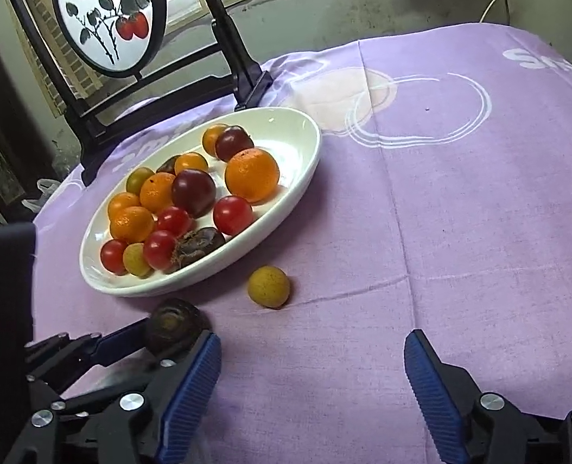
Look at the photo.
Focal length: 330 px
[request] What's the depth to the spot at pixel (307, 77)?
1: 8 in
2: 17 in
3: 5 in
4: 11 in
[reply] 2: 17 in
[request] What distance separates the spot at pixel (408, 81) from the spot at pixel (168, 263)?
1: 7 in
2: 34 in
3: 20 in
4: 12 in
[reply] 4: 12 in
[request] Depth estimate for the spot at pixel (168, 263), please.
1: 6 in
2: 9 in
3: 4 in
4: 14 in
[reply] 2: 9 in
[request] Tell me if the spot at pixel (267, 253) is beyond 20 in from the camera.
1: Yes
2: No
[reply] 2: No
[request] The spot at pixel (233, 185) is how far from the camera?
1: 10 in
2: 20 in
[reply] 1: 10 in
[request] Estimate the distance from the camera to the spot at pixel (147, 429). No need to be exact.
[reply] 3 in
